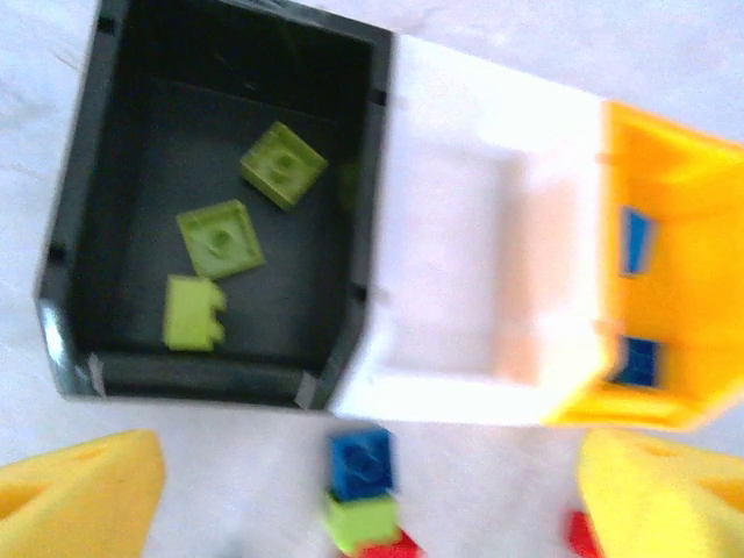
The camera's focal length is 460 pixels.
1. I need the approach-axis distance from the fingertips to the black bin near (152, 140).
18.3 cm
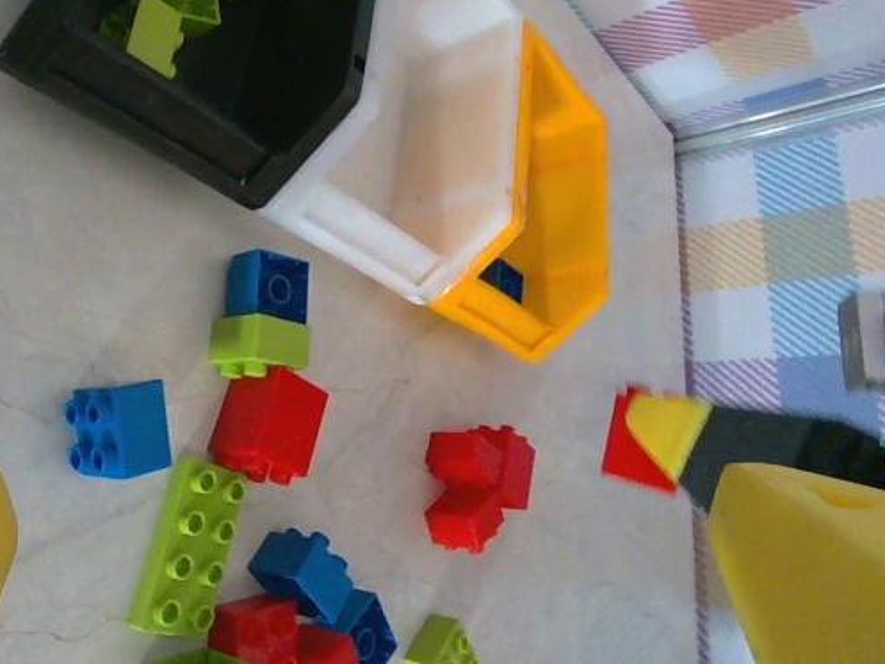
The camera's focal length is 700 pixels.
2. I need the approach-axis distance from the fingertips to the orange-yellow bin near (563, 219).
37.0 cm
